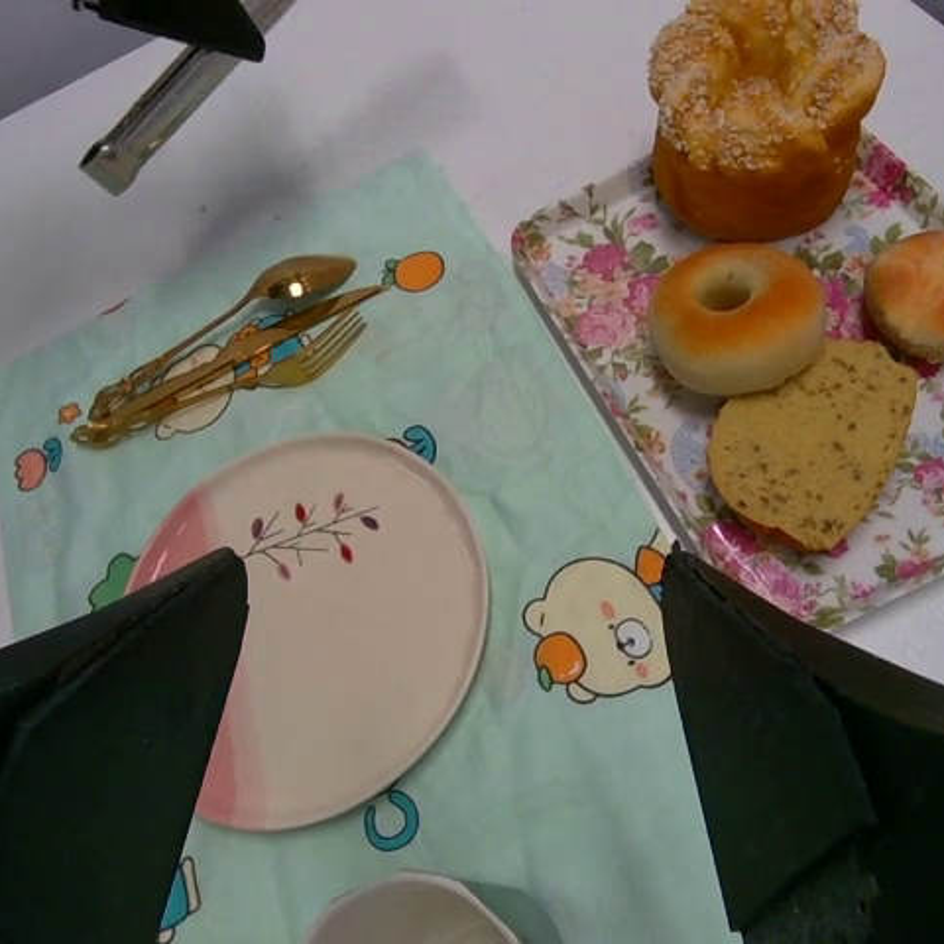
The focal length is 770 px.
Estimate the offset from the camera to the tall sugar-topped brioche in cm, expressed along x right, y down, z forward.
(13.5, -18.0, 36.9)
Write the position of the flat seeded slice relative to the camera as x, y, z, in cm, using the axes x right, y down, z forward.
(15.1, -1.6, 35.3)
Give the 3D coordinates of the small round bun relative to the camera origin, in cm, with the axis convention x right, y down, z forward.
(21.3, -9.0, 36.0)
